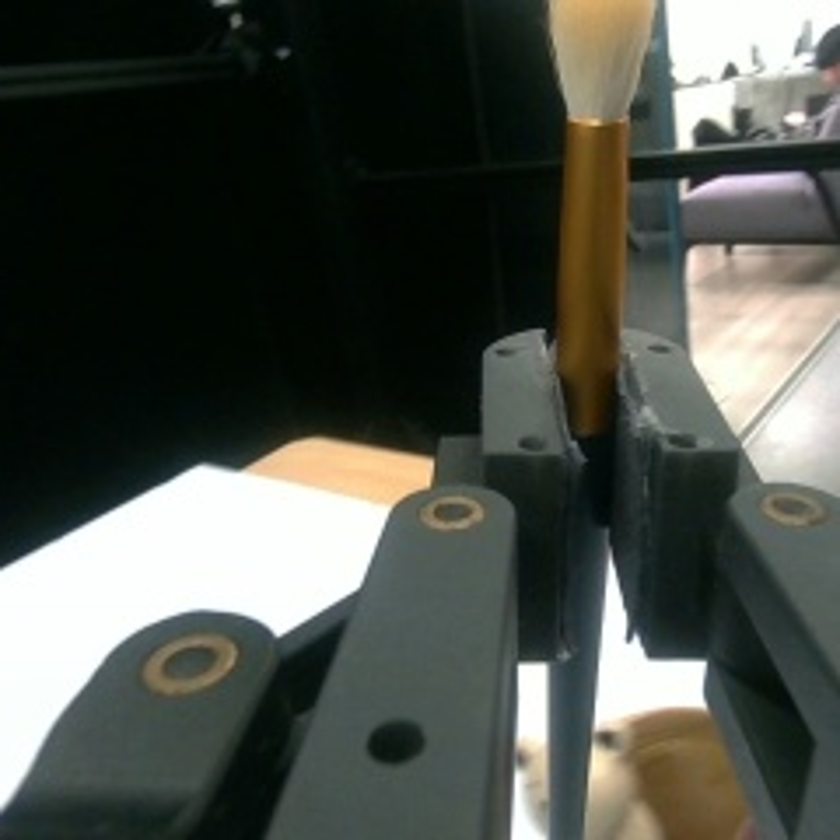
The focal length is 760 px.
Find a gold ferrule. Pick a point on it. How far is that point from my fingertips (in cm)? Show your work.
Where the fingertips would meet: at (583, 478), depth ≈ 11.2 cm
Gold ferrule: at (593, 183), depth ≈ 9.8 cm
Forward = object depth − fingertip depth = 9.8 − 11.2 = -1.4 cm
Right of the fingertips ≈ 0.0 cm
Down from the fingertips ≈ -3.9 cm
Straight-line distance = √(forward² + right² + down²) = √((-1.4)² + 0.0² + (-3.9)²) = 4.1 cm
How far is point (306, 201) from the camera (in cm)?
141.4
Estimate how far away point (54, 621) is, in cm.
45.0
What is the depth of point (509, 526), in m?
0.075
